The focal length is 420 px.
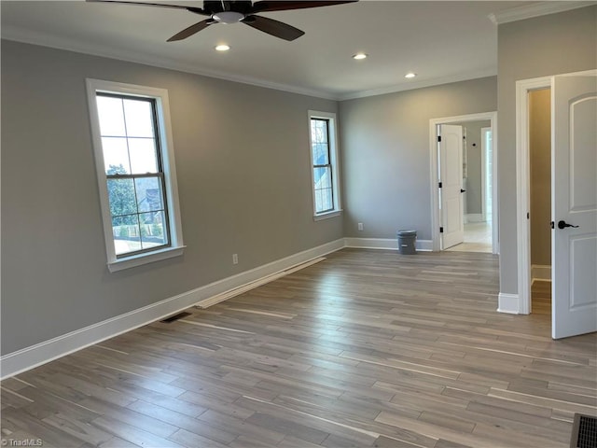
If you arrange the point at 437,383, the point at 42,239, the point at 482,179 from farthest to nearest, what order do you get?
the point at 482,179
the point at 42,239
the point at 437,383

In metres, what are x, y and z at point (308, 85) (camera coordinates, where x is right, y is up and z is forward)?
(0.14, 2.01, 6.14)

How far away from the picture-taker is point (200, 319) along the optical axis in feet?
13.9

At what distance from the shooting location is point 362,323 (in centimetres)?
385

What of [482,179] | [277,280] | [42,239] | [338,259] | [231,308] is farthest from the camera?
[482,179]

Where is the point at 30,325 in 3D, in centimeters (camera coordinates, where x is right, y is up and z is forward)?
(-209, -79, 329)

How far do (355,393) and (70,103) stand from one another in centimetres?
321

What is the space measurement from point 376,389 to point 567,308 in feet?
5.74

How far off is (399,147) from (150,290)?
4437mm

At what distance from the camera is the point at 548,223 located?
15.3 feet

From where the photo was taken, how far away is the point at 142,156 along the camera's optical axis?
4.20 meters

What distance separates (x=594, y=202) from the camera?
3.24m

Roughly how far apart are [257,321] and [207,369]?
3.24 feet

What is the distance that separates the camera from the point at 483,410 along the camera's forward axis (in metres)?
2.40

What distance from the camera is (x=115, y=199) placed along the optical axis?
3.95 m

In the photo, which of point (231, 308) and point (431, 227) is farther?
point (431, 227)

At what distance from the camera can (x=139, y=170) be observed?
417cm

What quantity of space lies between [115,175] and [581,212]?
3952 mm

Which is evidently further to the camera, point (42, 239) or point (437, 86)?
point (437, 86)

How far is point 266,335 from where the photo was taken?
12.2ft

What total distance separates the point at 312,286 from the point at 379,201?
99.6 inches

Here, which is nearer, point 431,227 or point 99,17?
point 99,17

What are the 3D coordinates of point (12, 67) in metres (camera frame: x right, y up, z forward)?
(-2.14, 1.17, 3.17)
